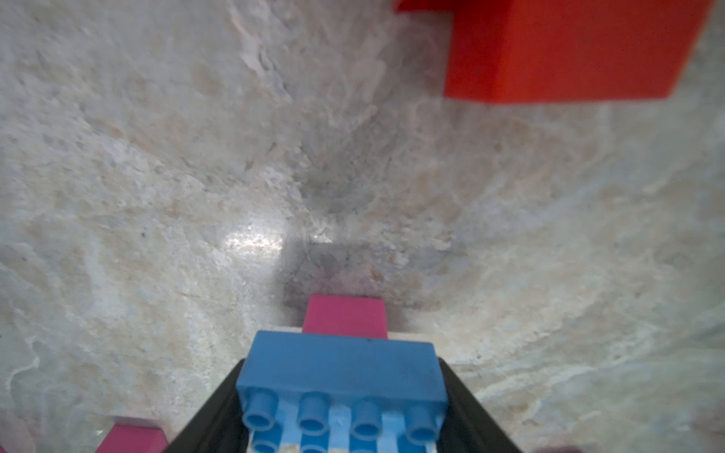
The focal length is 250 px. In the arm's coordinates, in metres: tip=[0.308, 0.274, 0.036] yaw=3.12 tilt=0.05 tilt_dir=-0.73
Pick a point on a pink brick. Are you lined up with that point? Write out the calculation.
Pink brick: at (345, 316)
Where the gripper would land: (350, 322)
Error right in the picture ≈ -0.002 m
Error up in the picture ≈ 0.013 m
Picture right, in the arm's axes = (cos(yaw), sin(yaw)) = (cos(3.12), sin(3.12)) = (-1.000, 0.022)
Picture up, in the arm's axes = (-sin(yaw), cos(yaw)) = (-0.022, -1.000)
Move = error right × picture right + error up × picture up = -0.002 × (-1.000, 0.022) + 0.013 × (-0.022, -1.000) = (0.002, -0.013) m
New position = tip + move = (0.308, 0.274) + (0.002, -0.013) = (0.310, 0.261) m
Distance to move = √(0.002² + (-0.013)²) = 0.013 m
Lined up (within 0.02 m)? 0.013 < 0.02, so yes
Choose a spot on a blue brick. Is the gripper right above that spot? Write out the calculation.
Blue brick: at (337, 357)
Where the gripper would land: (350, 322)
Error right in the picture ≈ -0.003 m
Error up in the picture ≈ 0.020 m (measured in the arm's xy plane; from this camera angle, the point appears below the landing spot)
Picture right, in the arm's axes = (cos(yaw), sin(yaw)) = (cos(3.12), sin(3.12)) = (-1.000, 0.022)
Picture up, in the arm's axes = (-sin(yaw), cos(yaw)) = (-0.022, -1.000)
Move = error right × picture right + error up × picture up = -0.003 × (-1.000, 0.022) + 0.020 × (-0.022, -1.000) = (0.003, -0.020) m
New position = tip + move = (0.308, 0.274) + (0.003, -0.020) = (0.311, 0.254) m
Distance to move = √(0.003² + (-0.020)²) = 0.02022 m
Lined up (within 0.02 m)? 0.02022 ≥ 0.02, so no
